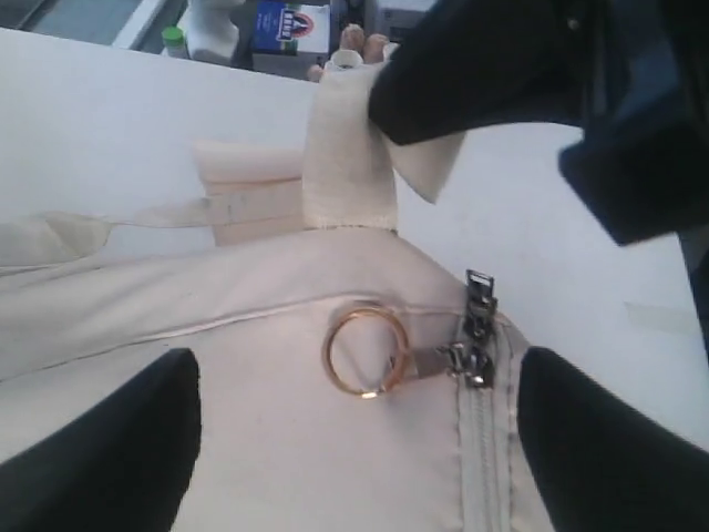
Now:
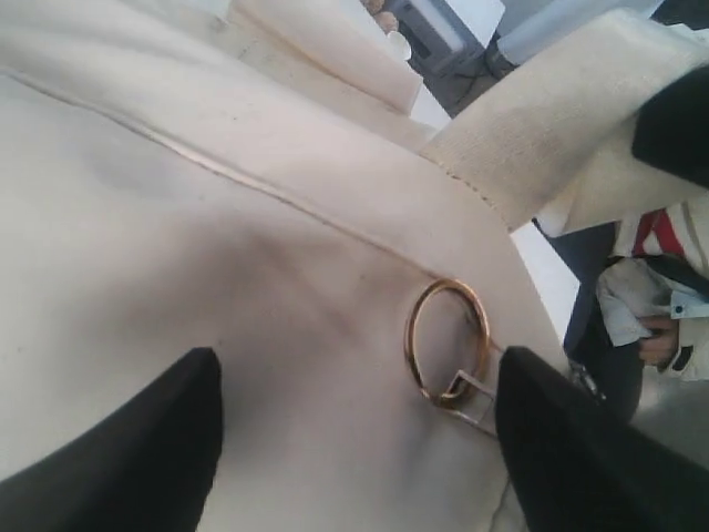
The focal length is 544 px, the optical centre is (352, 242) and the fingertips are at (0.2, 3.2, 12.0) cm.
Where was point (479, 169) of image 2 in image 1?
[339, 214]
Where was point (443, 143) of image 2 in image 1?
[309, 215]
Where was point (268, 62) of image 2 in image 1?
[243, 202]
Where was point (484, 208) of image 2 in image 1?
[364, 232]
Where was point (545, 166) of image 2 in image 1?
[366, 188]
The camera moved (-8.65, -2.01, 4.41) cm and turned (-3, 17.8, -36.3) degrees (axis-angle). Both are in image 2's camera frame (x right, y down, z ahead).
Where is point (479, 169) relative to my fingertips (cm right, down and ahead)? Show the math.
In image 1: (339, 214)
Lens distortion: small
With the camera's turn undone = (339, 214) rotated by (3, -17.8, 36.3) degrees = (204, 129)
Parallax in x = 204 − 479 = -275 px
Pixels from centre = 204 − 352 = -148 px
Depth = (focal length × move right − pixels from centre × move ahead) ÷ parallax = (544 × (-8.65) − (-148) × 4.41) ÷ (-275) = (-4705.6 − (-652.68)) ÷ (-275) = -4052.92 ÷ (-275) = 14.7 cm
Right of the camera = (x − centre x) × depth ÷ focal length = (479 − 352) × 14.7 ÷ 544 = 3.4 cm
Down from the camera = (y − centre y) × depth ÷ focal length = (169 − 242) × 14.7 ÷ 544 = -2.0 cm
Offset = (right, down, depth) − fingertips = (3.4, -2.0, 14.7) − (0.2, 3.2, 12.0) = (3.2, -5.2, 2.7) cm
Would the fingertips close on that exact spot? no
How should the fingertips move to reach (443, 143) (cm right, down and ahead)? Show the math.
In image 1: (309, 215)
Lens distortion: small
With the camera's turn undone = (309, 215) rotated by (3, -17.8, 36.3) degrees = (176, 109)
Parallax in x = 176 − 443 = -267 px
Pixels from centre = 176 − 352 = -176 px
Depth = (focal length × move right − pixels from centre × move ahead) ÷ parallax = (544 × (-8.65) − (-176) × 4.41) ÷ (-267) = (-4705.6 − (-776.16)) ÷ (-267) = -3929.44 ÷ (-267) = 14.7 cm
Right of the camera = (x − centre x) × depth ÷ focal length = (443 − 352) × 14.7 ÷ 544 = 2.5 cm
Down from the camera = (y − centre y) × depth ÷ focal length = (143 − 242) × 14.7 ÷ 544 = -2.7 cm
Offset = (right, down, depth) − fingertips = (2.5, -2.7, 14.7) − (0.2, 3.2, 12.0) = (2.3, -5.9, 2.7) cm
Would the fingertips close on that exact spot? no
